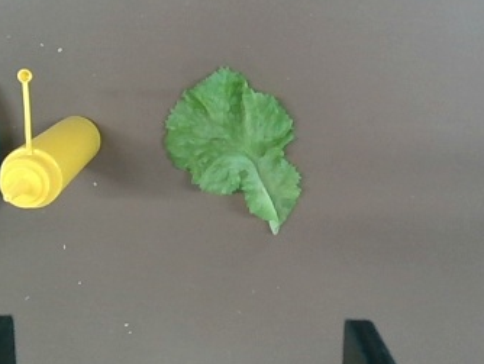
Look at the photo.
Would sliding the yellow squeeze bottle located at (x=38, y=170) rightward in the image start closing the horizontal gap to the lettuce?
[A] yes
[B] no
[A]
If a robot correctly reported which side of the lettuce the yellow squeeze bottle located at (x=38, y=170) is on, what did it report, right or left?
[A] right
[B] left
[B]
